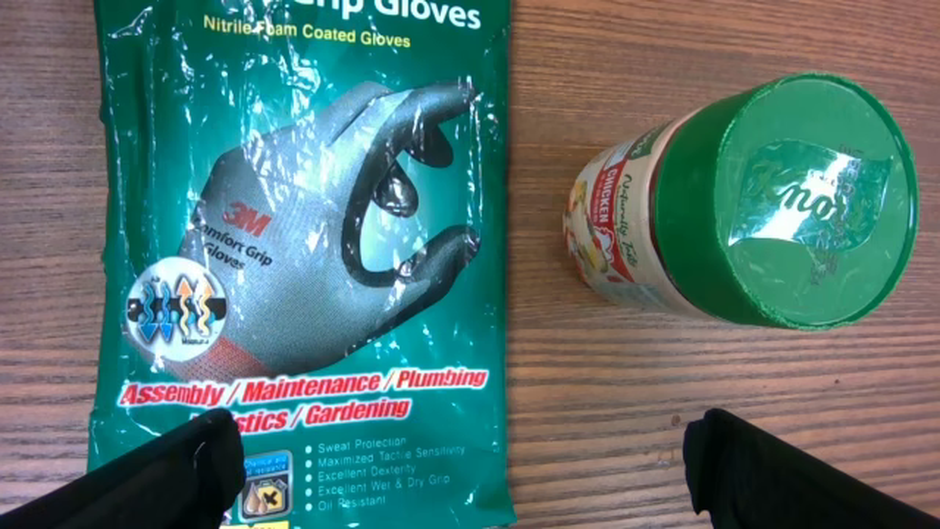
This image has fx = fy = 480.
Reaching the jar at (749, 199) means the fingers travel 6.9 centimeters right, 3.6 centimeters up and 4.1 centimeters forward.
The end effector reaches the green glove pack at (294, 221) with its fingertips after moving 5.7 centimeters left, 1.7 centimeters up and 7.5 centimeters forward.
